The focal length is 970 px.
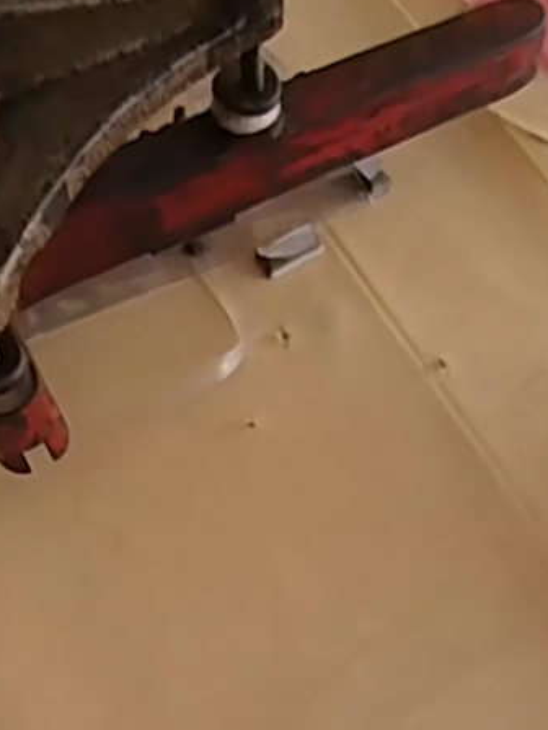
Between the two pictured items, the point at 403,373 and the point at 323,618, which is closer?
the point at 323,618

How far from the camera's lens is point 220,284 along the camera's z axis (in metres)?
0.405

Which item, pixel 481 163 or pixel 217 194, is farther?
pixel 481 163

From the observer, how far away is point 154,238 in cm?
36.6

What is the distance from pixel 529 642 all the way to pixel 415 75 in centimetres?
21.3

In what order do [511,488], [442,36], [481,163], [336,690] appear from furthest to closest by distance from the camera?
[481,163] > [442,36] > [511,488] > [336,690]

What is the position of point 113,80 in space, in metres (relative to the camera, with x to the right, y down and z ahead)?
(-0.047, -0.083, 0.293)

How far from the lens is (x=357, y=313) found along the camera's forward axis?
394 millimetres

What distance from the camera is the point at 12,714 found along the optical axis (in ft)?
1.016

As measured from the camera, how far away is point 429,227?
16.46 inches

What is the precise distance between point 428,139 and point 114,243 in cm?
15.8

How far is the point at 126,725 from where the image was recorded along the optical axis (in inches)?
12.11

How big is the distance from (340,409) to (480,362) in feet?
0.194

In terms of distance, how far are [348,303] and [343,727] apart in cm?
16.9

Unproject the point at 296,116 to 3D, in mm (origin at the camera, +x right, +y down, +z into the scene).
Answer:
(8, -89, 360)

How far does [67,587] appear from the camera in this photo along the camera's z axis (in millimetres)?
332

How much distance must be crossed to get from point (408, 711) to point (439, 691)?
1.2 cm

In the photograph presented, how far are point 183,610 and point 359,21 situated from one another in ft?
1.001

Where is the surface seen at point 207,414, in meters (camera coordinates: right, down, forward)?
(-0.025, 0.019, 0.370)

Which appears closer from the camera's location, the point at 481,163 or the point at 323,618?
the point at 323,618

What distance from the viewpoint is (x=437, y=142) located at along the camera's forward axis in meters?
0.439

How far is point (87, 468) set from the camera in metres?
0.354

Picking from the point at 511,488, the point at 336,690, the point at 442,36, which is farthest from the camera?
the point at 442,36
